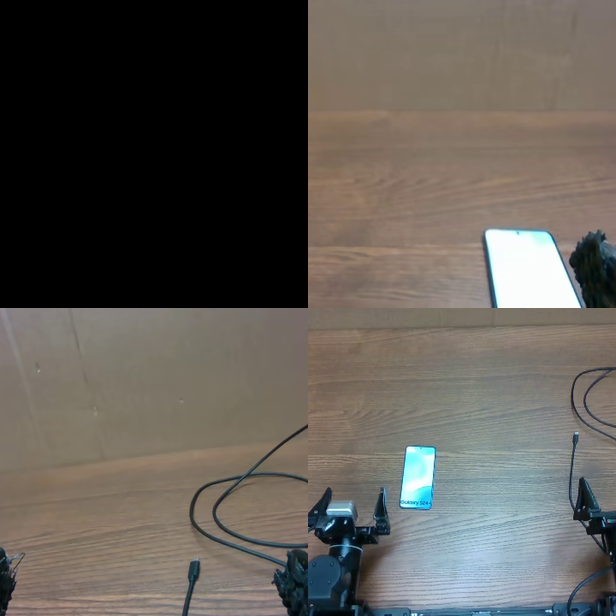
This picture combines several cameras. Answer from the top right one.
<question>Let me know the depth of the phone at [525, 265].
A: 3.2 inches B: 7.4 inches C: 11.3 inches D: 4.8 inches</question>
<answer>C</answer>
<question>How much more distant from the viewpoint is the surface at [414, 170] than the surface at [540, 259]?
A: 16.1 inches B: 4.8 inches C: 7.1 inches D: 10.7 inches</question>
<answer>B</answer>
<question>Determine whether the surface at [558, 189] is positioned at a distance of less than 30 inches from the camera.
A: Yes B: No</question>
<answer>A</answer>
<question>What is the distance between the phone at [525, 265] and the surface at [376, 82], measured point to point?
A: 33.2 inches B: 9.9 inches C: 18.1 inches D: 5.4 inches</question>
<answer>C</answer>
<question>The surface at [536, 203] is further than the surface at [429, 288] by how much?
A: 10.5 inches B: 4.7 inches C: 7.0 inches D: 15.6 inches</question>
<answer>B</answer>
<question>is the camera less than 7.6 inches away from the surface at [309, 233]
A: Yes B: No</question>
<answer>B</answer>
